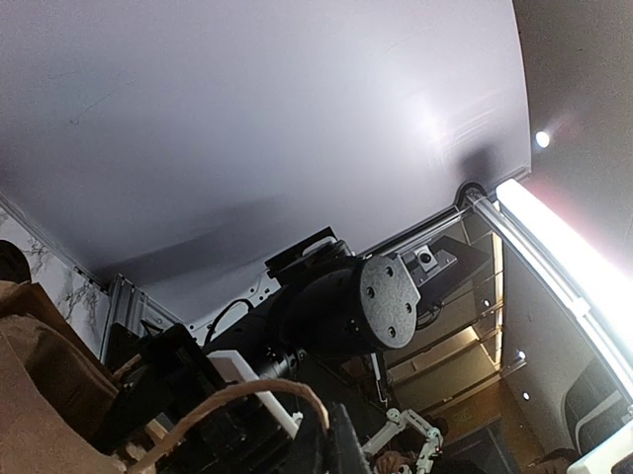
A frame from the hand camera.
Pixel (322, 452) — depth?
=> 2.7 inches
Need to know how much deeper pixel (468, 417) is than pixel (127, 74).
=> 137.0 inches
In terms of distance from the camera, does pixel (473, 74) exceed pixel (287, 341)?
=> Yes
Guess how far pixel (109, 148) is from the lens.
=> 17.4 inches
Find the distance between pixel (287, 341) and pixel (468, 417).
=> 188.1 inches
Along the viewing direction, how far away is pixel (374, 60)?
=> 18.7 inches
